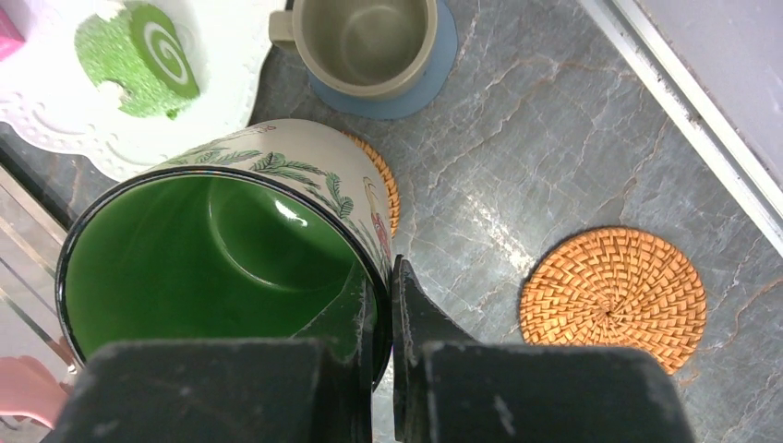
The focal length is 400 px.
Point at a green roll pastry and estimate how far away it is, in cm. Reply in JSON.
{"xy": [126, 43], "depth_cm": 20.2}
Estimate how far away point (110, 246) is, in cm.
12.5
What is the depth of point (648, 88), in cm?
22.4
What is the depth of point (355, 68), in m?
0.229
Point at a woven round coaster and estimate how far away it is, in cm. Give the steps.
Pixel: (612, 293)
Opposite edges: (532, 275), (706, 313)
Apparent size = √((706 − 532)² + (313 − 275)²) = 178 px
Actual size ≈ 10.3 cm
Depth = focal length × actual size / apparent size = 400 × 10.3 / 178 = 23.1 cm
